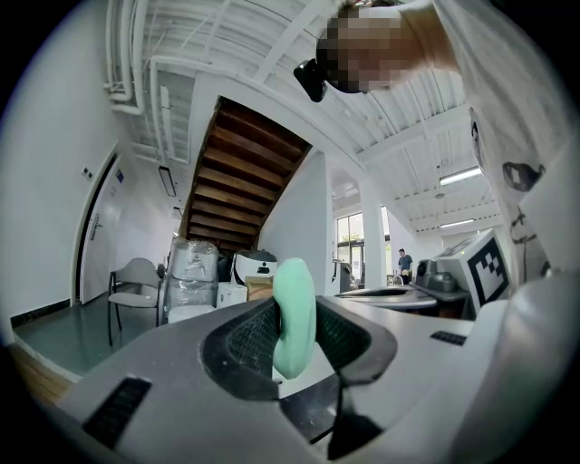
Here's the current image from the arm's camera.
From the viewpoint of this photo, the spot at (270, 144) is 1.61 metres away.
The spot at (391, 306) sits 0.09 metres from the camera.
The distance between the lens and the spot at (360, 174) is 1.91 metres.
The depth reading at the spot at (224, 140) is 1.35 metres.
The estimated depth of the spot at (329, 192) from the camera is 1.55 metres.
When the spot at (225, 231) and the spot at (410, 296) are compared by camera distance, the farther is the spot at (225, 231).
